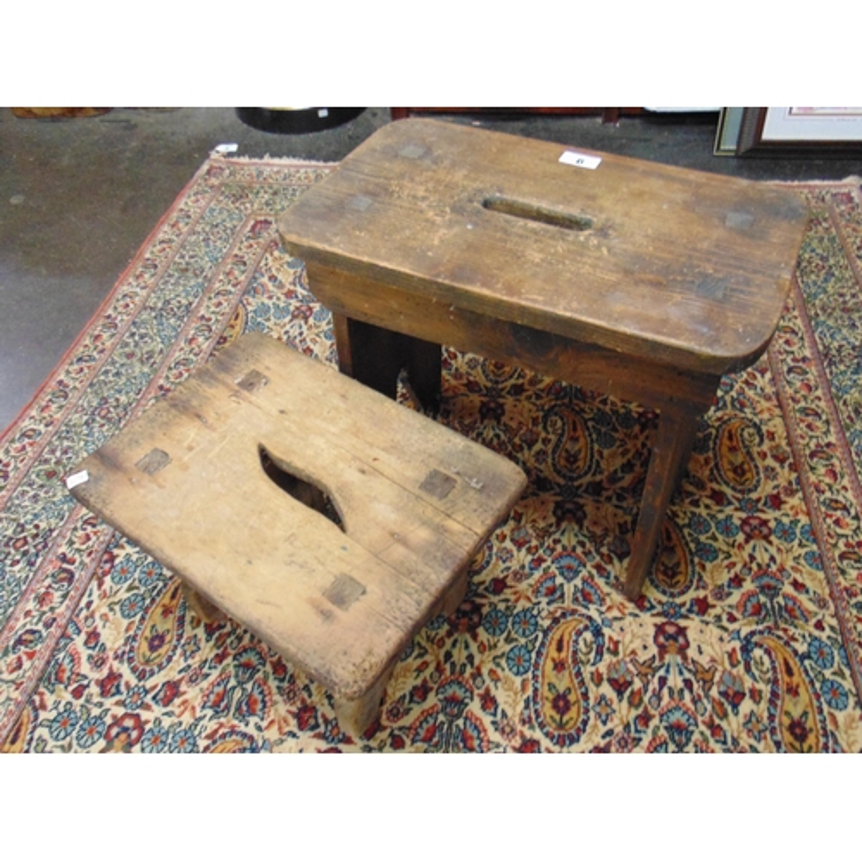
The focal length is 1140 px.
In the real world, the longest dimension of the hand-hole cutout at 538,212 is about 9.7 cm.
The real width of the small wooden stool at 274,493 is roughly 29.4 cm.
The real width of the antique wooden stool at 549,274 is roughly 41.8 cm.
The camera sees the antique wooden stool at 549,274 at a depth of 91.8 cm.
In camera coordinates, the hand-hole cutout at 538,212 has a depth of 99.6 cm.
